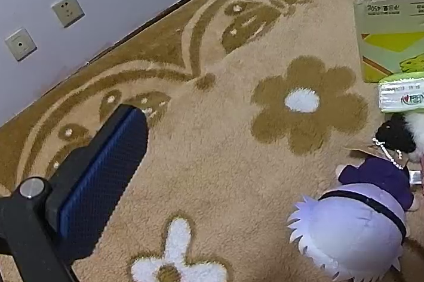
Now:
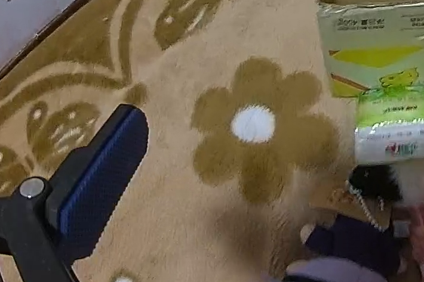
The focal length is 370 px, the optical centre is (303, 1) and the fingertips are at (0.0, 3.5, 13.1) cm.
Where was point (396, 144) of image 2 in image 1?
[408, 95]
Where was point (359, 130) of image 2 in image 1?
[381, 84]
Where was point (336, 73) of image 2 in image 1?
[367, 56]
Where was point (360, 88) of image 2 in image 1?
[386, 72]
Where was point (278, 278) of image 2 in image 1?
[315, 199]
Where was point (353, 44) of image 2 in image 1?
[378, 28]
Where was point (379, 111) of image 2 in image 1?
[396, 78]
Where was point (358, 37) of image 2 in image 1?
[382, 21]
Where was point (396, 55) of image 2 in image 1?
[410, 40]
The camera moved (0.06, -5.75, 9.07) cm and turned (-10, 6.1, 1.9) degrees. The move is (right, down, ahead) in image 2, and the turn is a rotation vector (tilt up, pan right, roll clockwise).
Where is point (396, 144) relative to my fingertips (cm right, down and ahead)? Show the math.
Same point in image 1: (408, 95)
Lens distortion: noticeable, but triangulation still works here
Without the rotation = (408, 95) rotated by (10, -6.1, -1.9) degrees = (366, 24)
Disparity in y = 24 - 144 = -120 px
Pixels from centre = 24 - 1 = 23 px
Depth = (focal length * move down - pixels from centre * move ahead) / disparity = (370 * (-5.75) - 23 * 9.07) / (-120) = (-2127.5 - 208.61) / (-120) = -2336.11 / (-120) = 19.5 cm
Right of the camera ≈ 5.3 cm
Down from the camera ≈ 8.2 cm
From the fingertips = (right, down, depth) - fingertips = (5.3, 8.2, 19.5) - (0.0, 3.5, 13.1) = (5.3, 4.7, 6.4) cm
Is that point where the fingertips would close? no
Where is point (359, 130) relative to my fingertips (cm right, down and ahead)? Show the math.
Same point in image 1: (381, 84)
Lens distortion: small
Without the rotation = (381, 84) rotated by (10, -6.1, -1.9) degrees = (341, 15)
Disparity in y = 15 - 130 = -115 px
Pixels from centre = 15 - 1 = 14 px
Depth = (focal length * move down - pixels from centre * move ahead) / disparity = (370 * (-5.75) - 14 * 9.07) / (-115) = (-2127.5 - 126.98) / (-115) = -2254.48 / (-115) = 19.6 cm
Right of the camera ≈ 3.1 cm
Down from the camera ≈ 7.3 cm
From the fingertips = (right, down, depth) - fingertips = (3.1, 7.3, 19.6) - (0.0, 3.5, 13.1) = (3.1, 3.8, 6.5) cm
Is that point where the fingertips would close? no
